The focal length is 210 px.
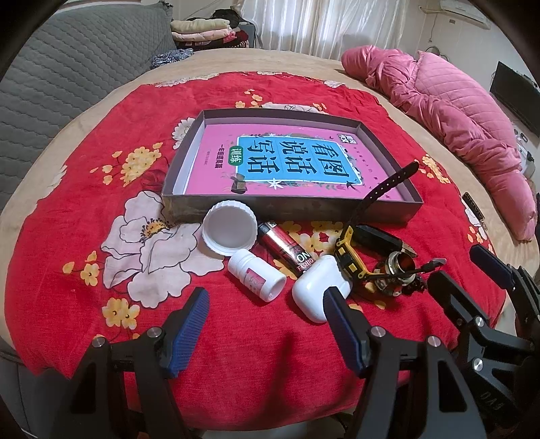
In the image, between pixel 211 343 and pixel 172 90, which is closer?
pixel 211 343

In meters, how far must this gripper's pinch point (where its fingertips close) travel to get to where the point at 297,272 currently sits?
0.066

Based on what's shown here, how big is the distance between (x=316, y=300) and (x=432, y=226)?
0.755 feet

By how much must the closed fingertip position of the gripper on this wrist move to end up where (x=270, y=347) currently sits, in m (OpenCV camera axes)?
(0.002, 0.051, 0.014)

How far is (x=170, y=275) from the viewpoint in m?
0.167

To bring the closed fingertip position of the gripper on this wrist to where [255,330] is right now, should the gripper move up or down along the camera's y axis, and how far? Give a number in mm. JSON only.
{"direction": "down", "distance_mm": 39}

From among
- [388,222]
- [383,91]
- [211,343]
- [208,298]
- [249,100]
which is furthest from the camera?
[383,91]

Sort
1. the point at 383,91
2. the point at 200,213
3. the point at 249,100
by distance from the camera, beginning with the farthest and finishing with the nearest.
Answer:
the point at 383,91 > the point at 249,100 > the point at 200,213

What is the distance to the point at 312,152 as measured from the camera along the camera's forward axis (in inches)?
11.39

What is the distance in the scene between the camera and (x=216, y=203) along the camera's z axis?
188 millimetres

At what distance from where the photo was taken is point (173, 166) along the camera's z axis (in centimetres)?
21.2

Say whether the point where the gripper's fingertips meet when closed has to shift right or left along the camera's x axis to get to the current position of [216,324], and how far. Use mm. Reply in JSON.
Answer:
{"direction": "left", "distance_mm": 40}

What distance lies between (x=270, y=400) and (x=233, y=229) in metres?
0.147

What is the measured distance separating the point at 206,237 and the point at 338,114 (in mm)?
444

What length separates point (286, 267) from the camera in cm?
19.5

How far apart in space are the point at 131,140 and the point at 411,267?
443 mm

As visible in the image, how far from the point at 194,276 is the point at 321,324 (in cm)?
11.7

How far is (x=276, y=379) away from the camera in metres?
0.130

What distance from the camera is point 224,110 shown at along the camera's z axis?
0.311 metres

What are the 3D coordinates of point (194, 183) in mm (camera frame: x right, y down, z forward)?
(-86, -63, 229)

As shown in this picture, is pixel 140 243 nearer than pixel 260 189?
Yes

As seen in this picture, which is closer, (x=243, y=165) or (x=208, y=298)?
(x=208, y=298)

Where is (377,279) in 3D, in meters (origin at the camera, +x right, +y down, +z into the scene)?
(0.099, 0.038, 0.165)

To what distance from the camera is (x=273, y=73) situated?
0.554m

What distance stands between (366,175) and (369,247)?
0.416ft

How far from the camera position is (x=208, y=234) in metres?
0.184

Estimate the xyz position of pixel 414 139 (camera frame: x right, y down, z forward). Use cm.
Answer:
(42.9, -28.4, 44.3)
